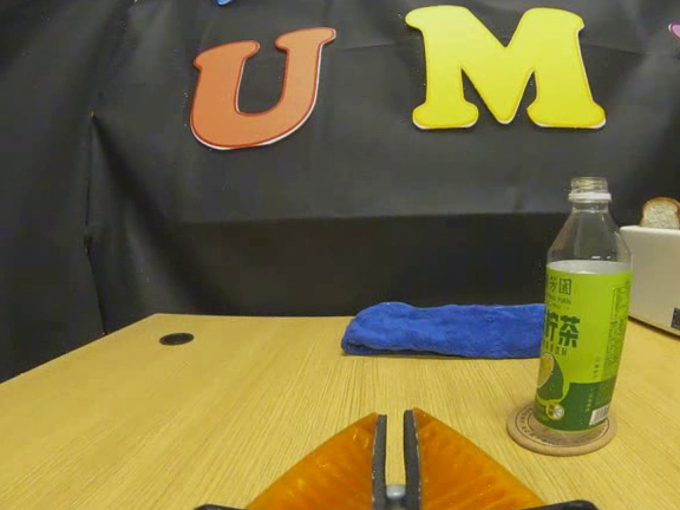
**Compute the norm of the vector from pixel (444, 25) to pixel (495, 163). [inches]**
About 12.2 inches

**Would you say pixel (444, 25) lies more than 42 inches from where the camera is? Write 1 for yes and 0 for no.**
0

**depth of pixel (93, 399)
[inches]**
About 11.5 inches

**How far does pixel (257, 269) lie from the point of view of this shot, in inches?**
About 24.5 inches

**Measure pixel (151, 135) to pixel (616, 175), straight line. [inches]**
About 33.8 inches

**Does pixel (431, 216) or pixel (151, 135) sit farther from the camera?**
Pixel (151, 135)

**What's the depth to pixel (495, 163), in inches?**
About 20.6 inches

